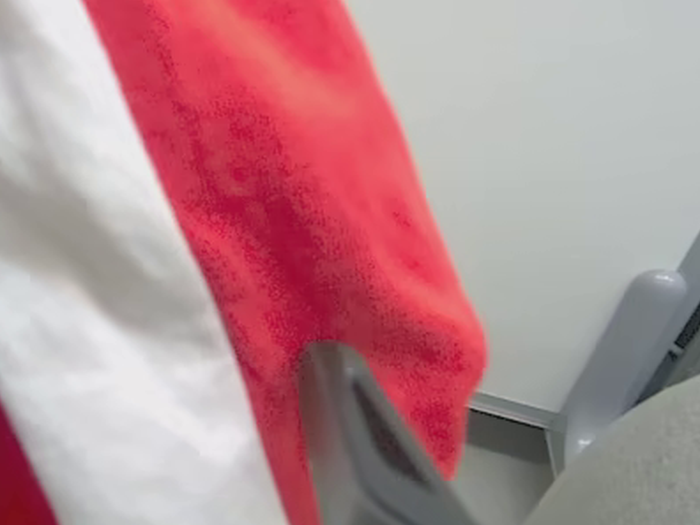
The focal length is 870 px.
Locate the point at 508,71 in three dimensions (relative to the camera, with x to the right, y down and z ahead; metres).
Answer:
(0.106, -0.133, 0.654)

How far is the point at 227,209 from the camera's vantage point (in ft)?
0.318

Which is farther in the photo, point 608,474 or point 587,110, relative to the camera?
point 587,110

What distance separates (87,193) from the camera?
0.083 metres

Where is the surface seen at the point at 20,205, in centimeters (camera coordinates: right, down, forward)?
(-3.3, -0.6, 8.3)

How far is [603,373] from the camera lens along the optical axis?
0.783 meters

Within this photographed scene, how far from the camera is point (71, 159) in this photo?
8.2cm

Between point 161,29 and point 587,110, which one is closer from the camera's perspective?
point 161,29

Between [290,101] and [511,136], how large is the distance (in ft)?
1.972

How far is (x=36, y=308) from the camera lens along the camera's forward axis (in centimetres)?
8.6

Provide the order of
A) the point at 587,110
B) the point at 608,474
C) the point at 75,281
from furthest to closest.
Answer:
the point at 587,110
the point at 608,474
the point at 75,281

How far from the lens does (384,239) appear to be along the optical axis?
0.334ft

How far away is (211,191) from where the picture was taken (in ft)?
0.314

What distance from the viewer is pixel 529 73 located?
653mm

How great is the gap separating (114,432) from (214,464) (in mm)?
12

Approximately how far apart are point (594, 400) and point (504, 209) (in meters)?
0.200

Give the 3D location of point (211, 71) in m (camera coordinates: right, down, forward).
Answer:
(-0.015, -0.020, 0.091)

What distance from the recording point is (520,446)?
88.0 cm

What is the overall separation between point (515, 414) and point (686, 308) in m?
0.168

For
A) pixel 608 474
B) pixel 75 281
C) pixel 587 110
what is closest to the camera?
pixel 75 281

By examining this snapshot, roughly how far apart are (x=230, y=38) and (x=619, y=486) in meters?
0.406
